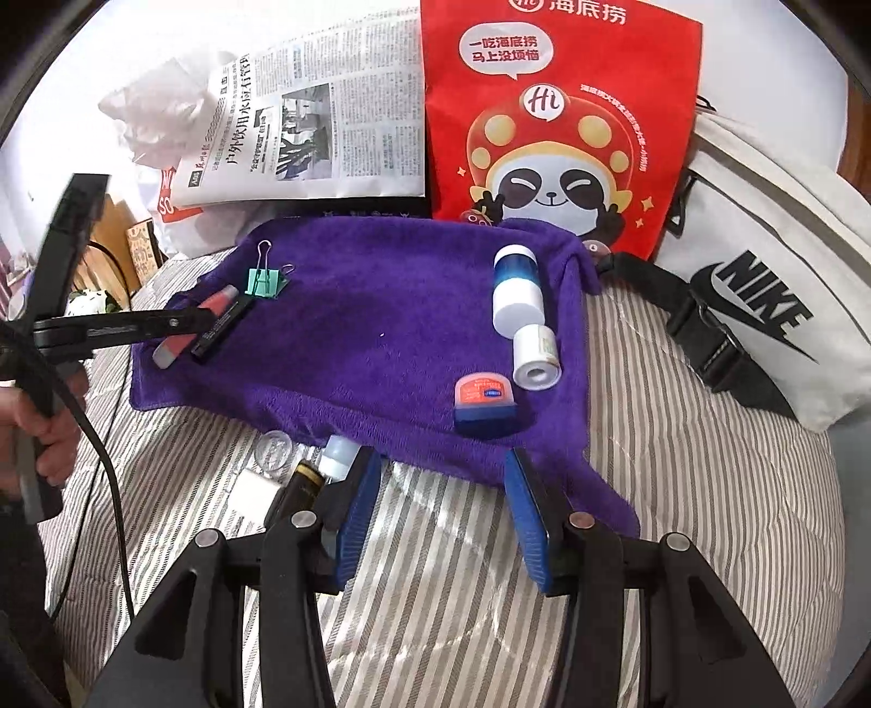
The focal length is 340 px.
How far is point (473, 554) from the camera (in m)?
0.152
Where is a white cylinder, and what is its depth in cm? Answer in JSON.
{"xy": [537, 367], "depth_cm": 19.3}
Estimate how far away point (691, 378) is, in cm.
21.5
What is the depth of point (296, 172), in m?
0.270
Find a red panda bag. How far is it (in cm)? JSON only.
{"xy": [560, 109], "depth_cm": 19.6}
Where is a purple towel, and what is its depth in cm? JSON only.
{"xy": [382, 313], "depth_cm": 25.7}
